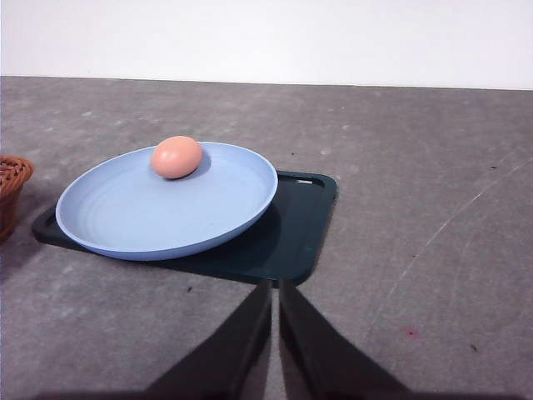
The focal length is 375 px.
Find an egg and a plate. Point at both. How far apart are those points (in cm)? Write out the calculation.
Egg: pixel (177, 157), depth ≈ 39.2 cm
Plate: pixel (133, 217), depth ≈ 35.2 cm
Difference in the image plane ≈ 6.8 cm
Depth difference = 39.2 − 35.2 = 4.0 cm
Total distance = √(difference in the image plane² + depth difference²) = √(6.8² + 4.0²) = 7.9 cm
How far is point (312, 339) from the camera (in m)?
0.083
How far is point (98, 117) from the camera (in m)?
0.609
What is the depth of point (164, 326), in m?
0.258
